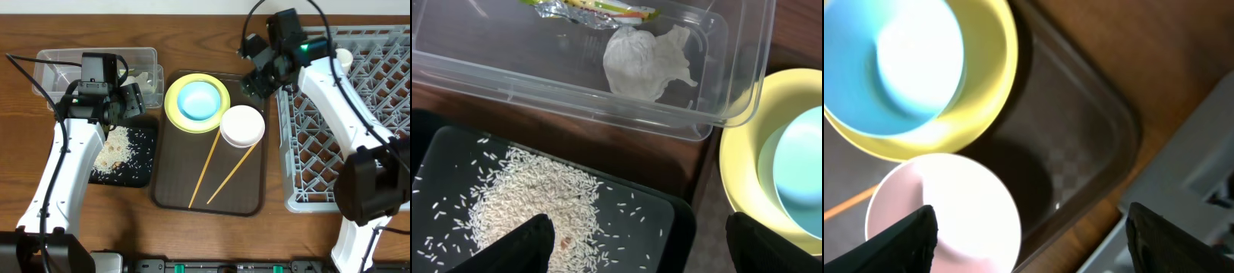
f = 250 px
### For the next grasp on the black tray at (422, 146), shift left or shift right? Tell me briefly.
The black tray at (422, 146) lies to the gripper's left.

### wrist view, how much up or down to line the jaws with the crumpled tissue at (644, 62) in inches? Answer in a sentence.
The vertical component of the crumpled tissue at (644, 62)'s offset from the gripper axis, in the wrist image, is 1.4 inches up.

### After a 9 inches push forward along its pointing axis, is the end effector still shy of the black tray at (422, 146)?
No.

### The crumpled tissue at (644, 62): still ahead of the fingertips after they advance 10 inches in the direction they face?
No.

